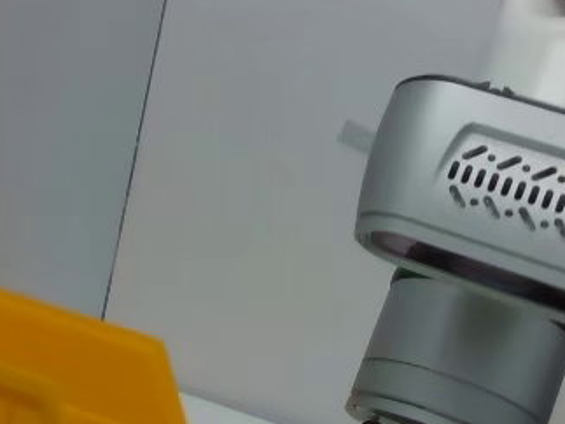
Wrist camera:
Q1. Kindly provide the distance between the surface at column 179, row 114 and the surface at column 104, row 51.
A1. 4.2 in

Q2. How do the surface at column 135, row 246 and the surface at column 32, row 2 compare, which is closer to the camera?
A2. The surface at column 32, row 2

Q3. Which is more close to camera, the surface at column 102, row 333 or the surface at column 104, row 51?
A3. The surface at column 102, row 333

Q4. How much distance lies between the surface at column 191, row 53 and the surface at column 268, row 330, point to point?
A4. 10.0 in

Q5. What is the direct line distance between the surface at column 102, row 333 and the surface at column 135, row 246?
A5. 12.4 in

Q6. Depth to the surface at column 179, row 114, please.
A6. 37.6 in

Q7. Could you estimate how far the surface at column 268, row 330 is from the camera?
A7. 37.3 in

